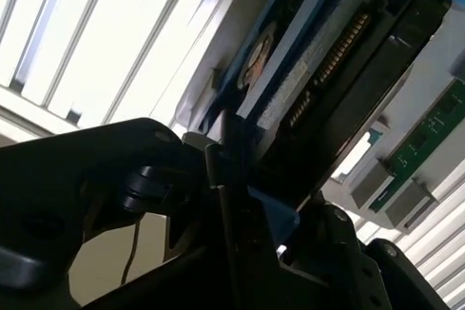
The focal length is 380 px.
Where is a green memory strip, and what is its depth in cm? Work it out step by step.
Pixel: (459, 100)
Edges: (427, 113), (449, 134)
Size in the image = √((449 - 427)² + (134 - 113)²) = 30 px
True size ≈ 2.1 cm
Depth = focal length × true size / size in the image = 380 × 2.1 / 30 = 26.6 cm
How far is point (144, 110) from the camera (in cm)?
27.3
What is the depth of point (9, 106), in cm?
27.3
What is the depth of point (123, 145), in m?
0.098
